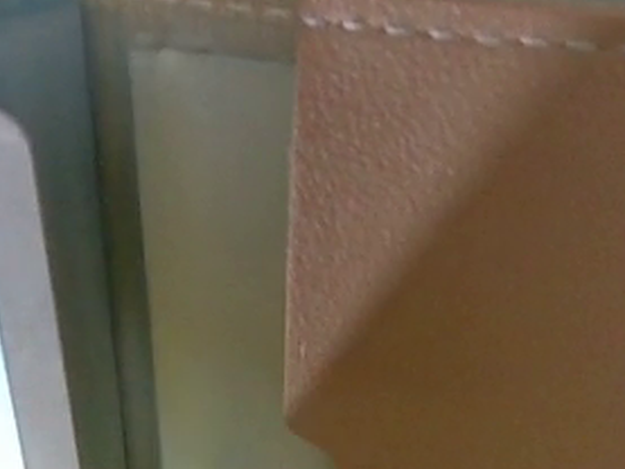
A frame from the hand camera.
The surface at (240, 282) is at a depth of 8.6cm.
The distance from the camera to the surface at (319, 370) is 8.4cm.
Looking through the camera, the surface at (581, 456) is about 8.7cm away.
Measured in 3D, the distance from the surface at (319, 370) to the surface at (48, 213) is 2.9cm.
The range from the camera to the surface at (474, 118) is 7.2cm.
